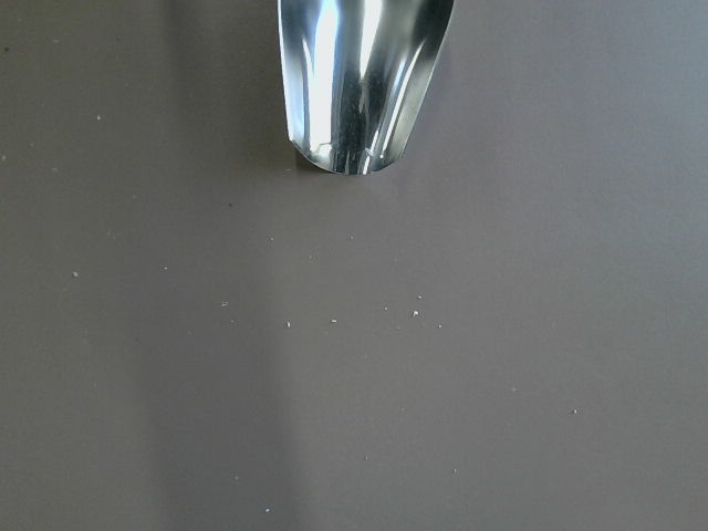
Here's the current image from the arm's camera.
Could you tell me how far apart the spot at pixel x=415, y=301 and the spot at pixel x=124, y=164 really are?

About 20.2cm apart.

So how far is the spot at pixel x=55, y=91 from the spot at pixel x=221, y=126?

Best guess: 10.5cm.

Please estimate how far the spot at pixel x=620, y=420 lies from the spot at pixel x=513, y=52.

Roughly 24.5cm.

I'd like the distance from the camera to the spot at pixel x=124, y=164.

I'd say 31.9cm.

